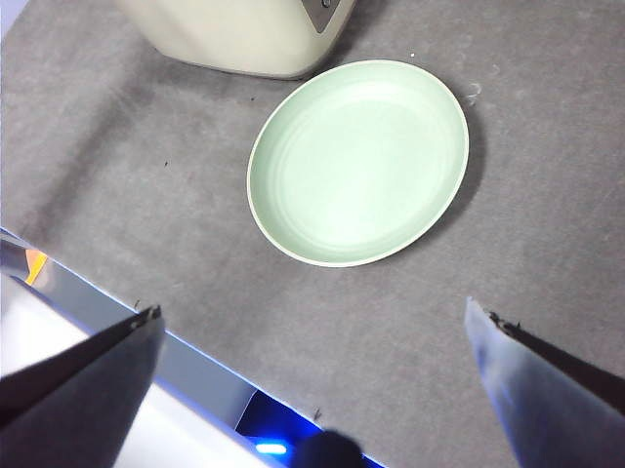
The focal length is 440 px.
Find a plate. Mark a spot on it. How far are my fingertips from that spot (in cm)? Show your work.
Where the fingertips would meet: at (319, 317), depth ≈ 13.4 cm
Plate: at (358, 161), depth ≈ 39.4 cm
Ahead = object depth - fingertip depth = 39.4 - 13.4 = 26.0 cm
Right of the fingertips ≈ 3.5 cm
Down from the fingertips ≈ -9.0 cm
Distance = sqrt(ahead^2 + right^2 + down^2) = sqrt(26.0^2 + 3.5^2 + (-9.0)^2) = 27.7 cm
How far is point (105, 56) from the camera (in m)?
0.602
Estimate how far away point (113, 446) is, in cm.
10.2
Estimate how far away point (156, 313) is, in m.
0.119
